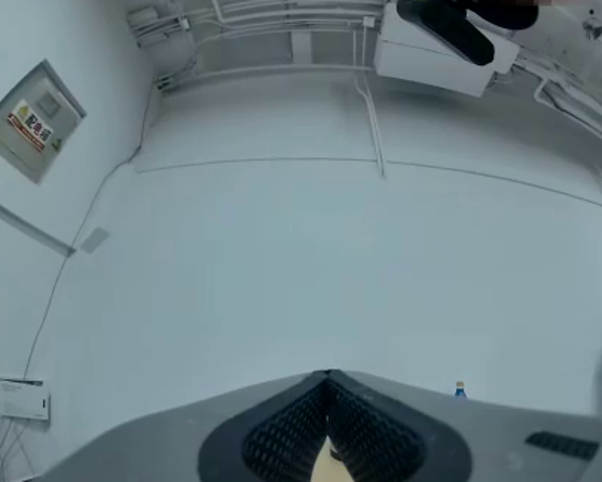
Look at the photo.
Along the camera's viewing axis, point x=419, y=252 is 99.8 cm out.
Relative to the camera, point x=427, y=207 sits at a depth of 110.1 cm.
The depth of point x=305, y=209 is 114.4 cm.
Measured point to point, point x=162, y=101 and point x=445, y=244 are 243.8 cm apart.
